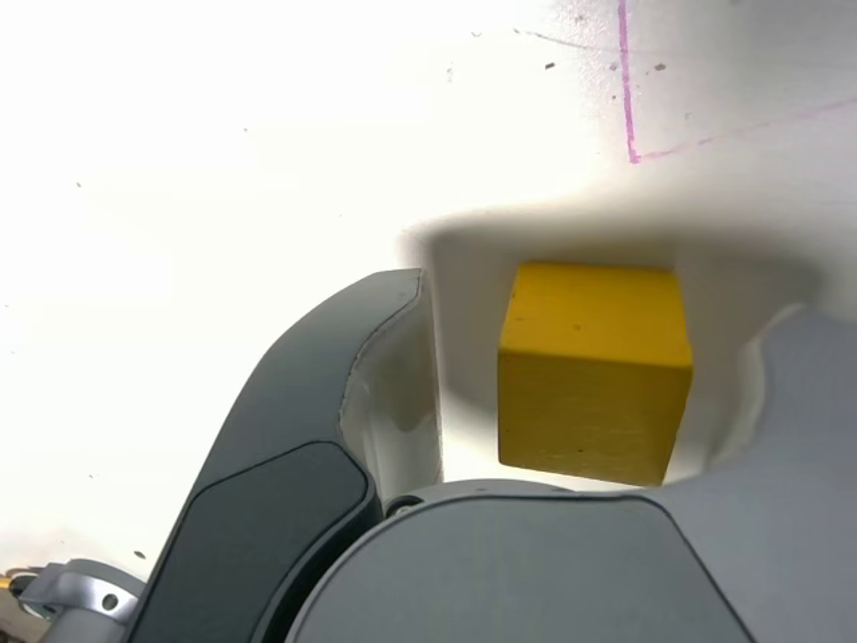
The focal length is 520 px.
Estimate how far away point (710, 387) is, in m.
0.153
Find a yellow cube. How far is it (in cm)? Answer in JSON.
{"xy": [596, 367], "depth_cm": 11.2}
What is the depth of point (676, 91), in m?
0.111
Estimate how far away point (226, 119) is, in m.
0.145
